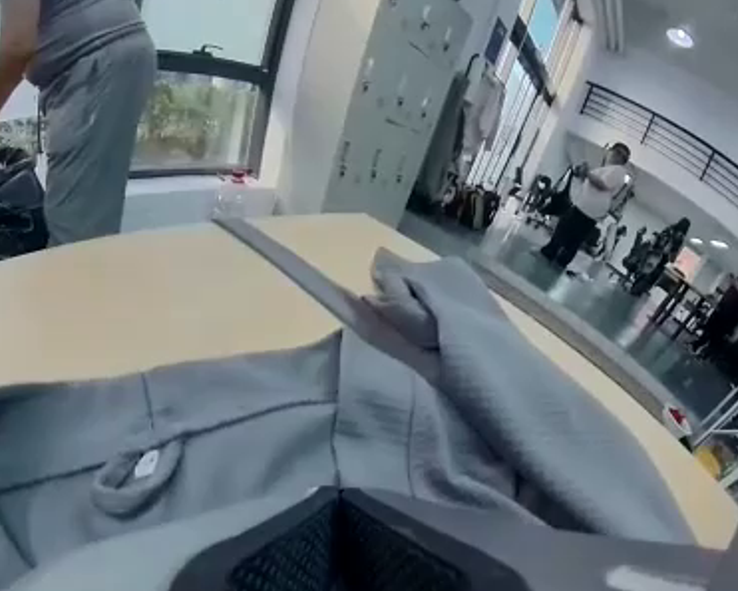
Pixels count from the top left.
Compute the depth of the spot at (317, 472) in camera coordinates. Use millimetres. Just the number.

120

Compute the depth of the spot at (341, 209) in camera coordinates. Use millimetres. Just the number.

1742

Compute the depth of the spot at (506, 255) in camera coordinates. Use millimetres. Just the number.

2667

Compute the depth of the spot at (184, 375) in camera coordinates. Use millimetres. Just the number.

122

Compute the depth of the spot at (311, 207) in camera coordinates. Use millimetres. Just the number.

1672

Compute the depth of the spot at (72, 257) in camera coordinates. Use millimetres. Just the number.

173

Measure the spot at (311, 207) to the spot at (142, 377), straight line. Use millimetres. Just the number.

1663

